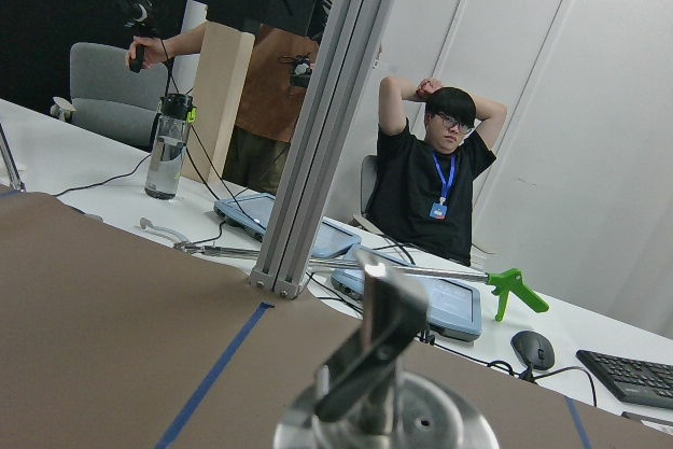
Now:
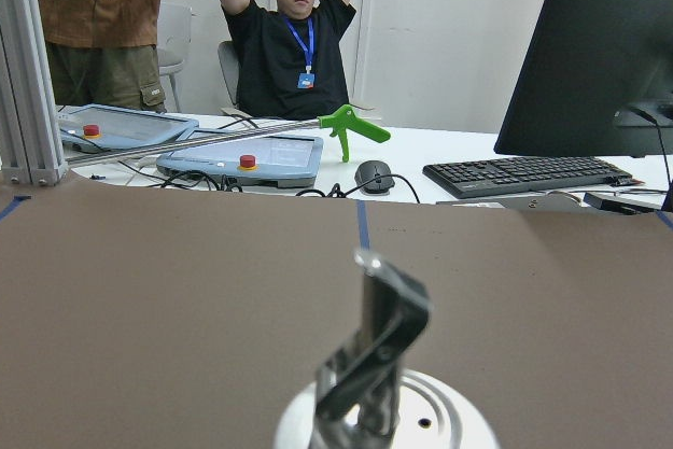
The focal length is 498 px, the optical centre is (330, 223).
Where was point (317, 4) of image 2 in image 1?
[461, 143]
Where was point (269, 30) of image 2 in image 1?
[415, 157]
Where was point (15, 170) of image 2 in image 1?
[264, 276]
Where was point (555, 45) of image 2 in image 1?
out of view
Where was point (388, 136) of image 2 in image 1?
[546, 307]
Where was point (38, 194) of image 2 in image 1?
[278, 304]
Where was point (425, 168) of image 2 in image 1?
[580, 353]
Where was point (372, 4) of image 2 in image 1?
[507, 153]
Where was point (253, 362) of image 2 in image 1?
out of view
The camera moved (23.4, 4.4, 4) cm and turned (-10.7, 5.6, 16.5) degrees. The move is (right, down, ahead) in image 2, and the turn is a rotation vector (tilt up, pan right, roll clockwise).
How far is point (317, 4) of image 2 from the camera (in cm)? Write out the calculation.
Same point in image 1: (461, 143)
Lens distortion: small
Corrected for the turn = (461, 143) rotated by (10.7, -5.6, -16.5) degrees = (374, 18)
Parallax in x = 374 - 317 = 57 px
Pixels from centre = 374 - 330 = 44 px
Depth = (focal length * move right - pixels from centre * move ahead) / parallax = (498 * 23.4 - 44 * 4) / 57 = (11653.2 - 176) / 57 = 11477.2 / 57 = 201.4 cm
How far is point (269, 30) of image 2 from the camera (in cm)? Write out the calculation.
Same point in image 1: (415, 157)
Lens distortion: small
Corrected for the turn = (415, 157) rotated by (10.7, -5.6, -16.5) degrees = (332, 46)
Parallax in x = 332 - 269 = 63 px
Pixels from centre = 332 - 330 = 2 px
Depth = (focal length * move right - pixels from centre * move ahead) / parallax = (498 * 23.4 - 2 * 4) / 63 = (11653.2 - 8) / 63 = 11645.2 / 63 = 184.8 cm
